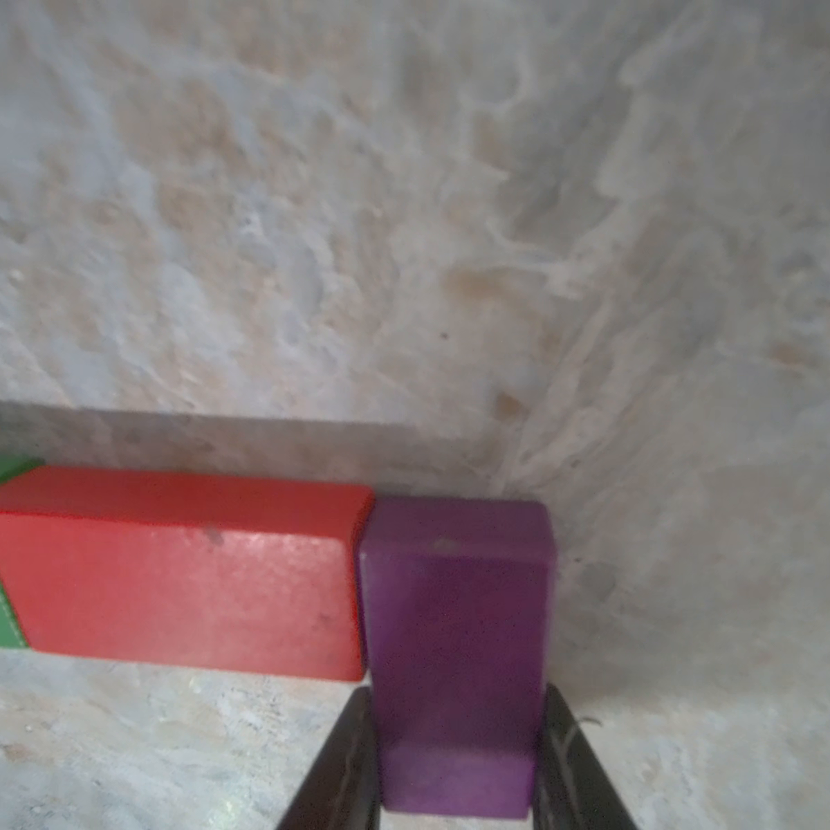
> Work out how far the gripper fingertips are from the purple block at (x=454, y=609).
4 cm.
